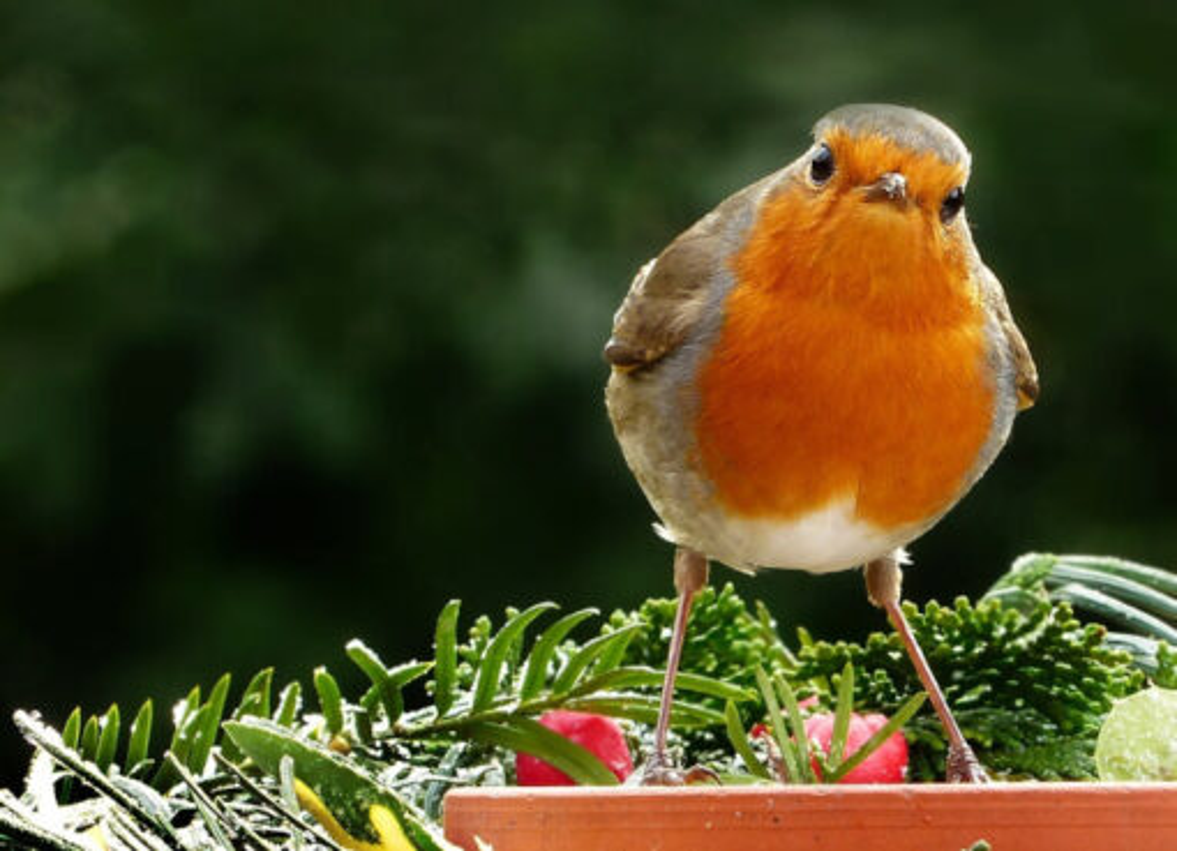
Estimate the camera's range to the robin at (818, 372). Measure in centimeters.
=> ~48.3 cm
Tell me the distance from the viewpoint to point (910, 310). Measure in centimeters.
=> ~48.4 cm
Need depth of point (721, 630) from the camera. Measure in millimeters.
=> ~471 mm
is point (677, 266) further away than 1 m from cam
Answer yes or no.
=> No
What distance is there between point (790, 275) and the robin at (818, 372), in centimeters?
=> ~2.2 cm
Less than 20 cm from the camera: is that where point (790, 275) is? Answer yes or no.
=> No
